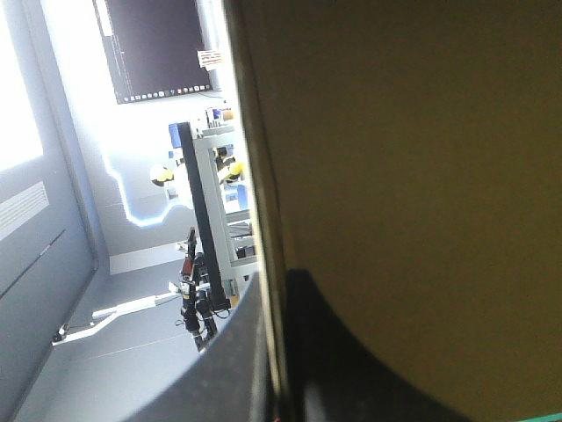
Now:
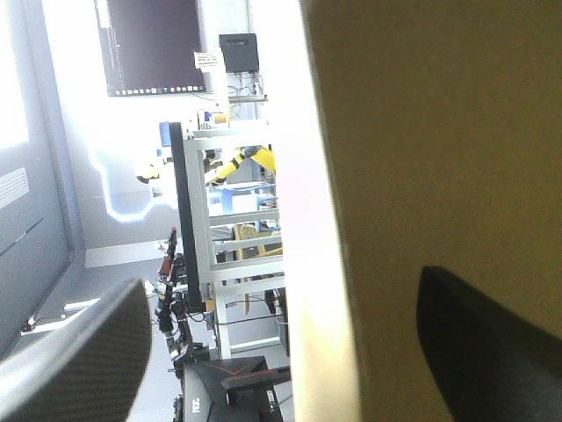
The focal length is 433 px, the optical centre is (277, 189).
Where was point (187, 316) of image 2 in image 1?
[212, 313]
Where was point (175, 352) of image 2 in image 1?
[203, 350]
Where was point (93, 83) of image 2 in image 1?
[101, 92]
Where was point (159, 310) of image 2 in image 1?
[184, 310]
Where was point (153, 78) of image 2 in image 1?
[159, 81]
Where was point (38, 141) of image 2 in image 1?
[53, 154]
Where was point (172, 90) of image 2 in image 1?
[179, 92]
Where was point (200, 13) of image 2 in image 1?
[200, 12]
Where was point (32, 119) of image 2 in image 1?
[46, 132]
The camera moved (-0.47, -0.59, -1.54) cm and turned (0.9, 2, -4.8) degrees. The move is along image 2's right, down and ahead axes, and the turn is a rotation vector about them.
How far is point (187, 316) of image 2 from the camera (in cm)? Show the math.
Same point in image 1: (212, 313)
Lens distortion: small
Without the rotation = (212, 313) rotated by (-0.9, -2, 4.8) degrees = (186, 315)
Disparity in x = 186 - 187 = -1 px, too small to triangulate
Estimated depth ≈ 208.2 cm
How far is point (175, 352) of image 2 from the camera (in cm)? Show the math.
Same point in image 1: (203, 350)
Lens distortion: small
Without the rotation = (203, 350) rotated by (-0.9, -2, 4.8) degrees = (173, 351)
Disparity in x = 173 - 175 = -2 px, too small to triangulate
Estimated depth ≈ 210.2 cm
